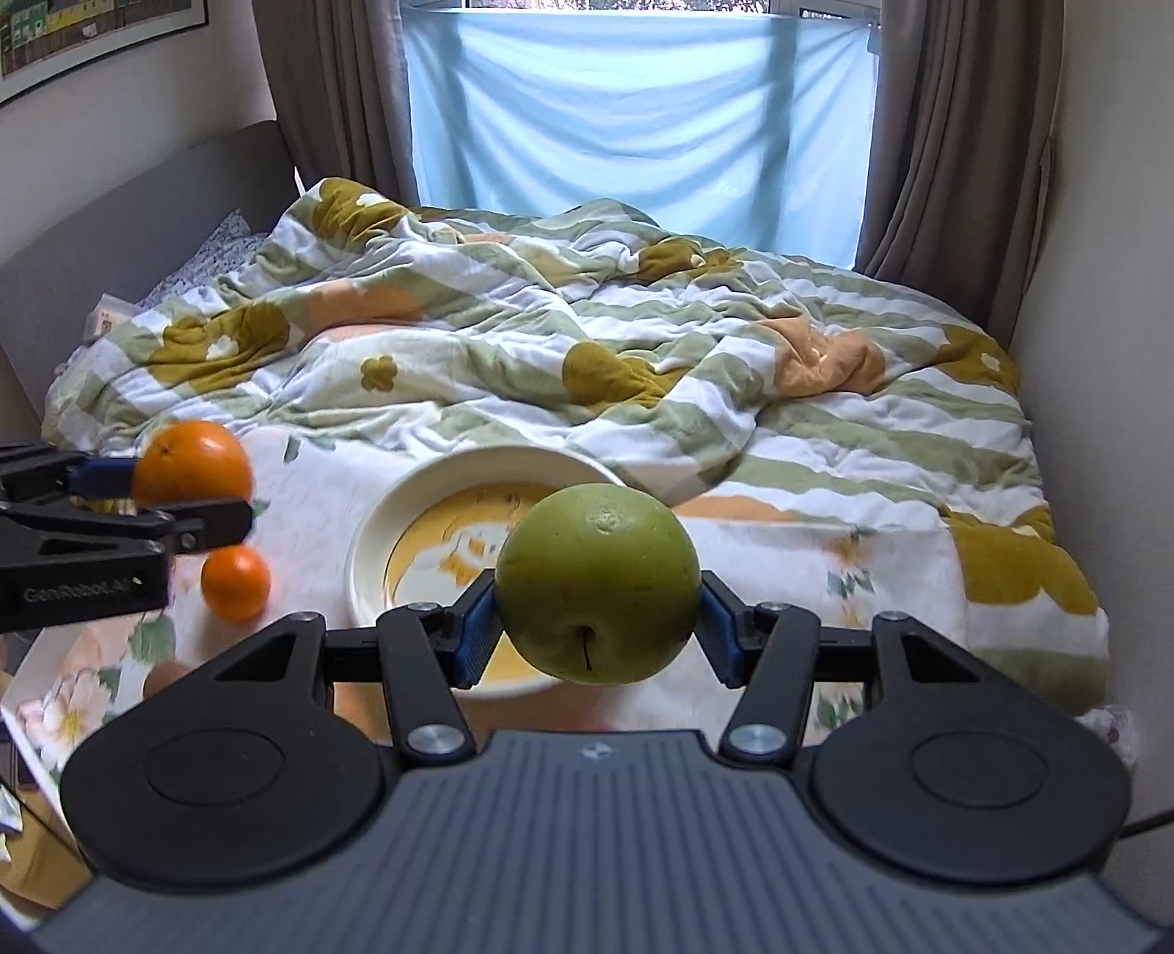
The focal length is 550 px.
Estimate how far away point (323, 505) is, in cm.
40.9
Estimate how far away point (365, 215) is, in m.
1.013
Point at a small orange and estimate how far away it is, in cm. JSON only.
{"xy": [237, 582], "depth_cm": 30.8}
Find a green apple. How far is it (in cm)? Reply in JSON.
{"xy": [599, 580], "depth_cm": 10.9}
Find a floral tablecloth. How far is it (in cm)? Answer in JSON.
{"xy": [866, 580], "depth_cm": 34.6}
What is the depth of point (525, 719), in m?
0.286
